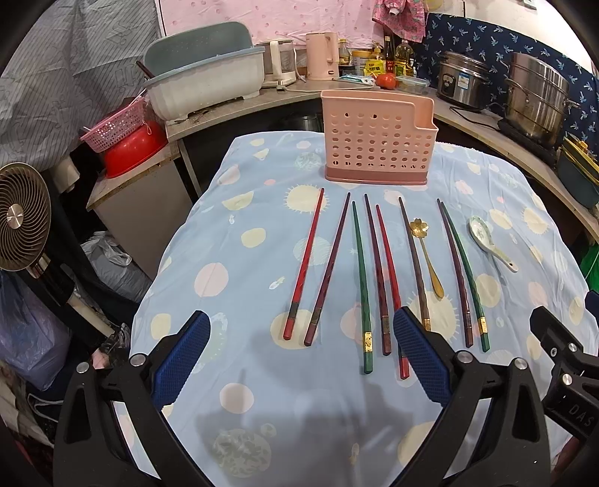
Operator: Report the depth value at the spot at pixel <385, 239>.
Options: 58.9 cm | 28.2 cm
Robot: 28.2 cm
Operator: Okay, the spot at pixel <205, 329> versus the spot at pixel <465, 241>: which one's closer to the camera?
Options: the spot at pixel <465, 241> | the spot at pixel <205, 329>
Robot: the spot at pixel <205, 329>
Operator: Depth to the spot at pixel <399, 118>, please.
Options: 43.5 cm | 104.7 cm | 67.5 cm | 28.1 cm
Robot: 28.1 cm
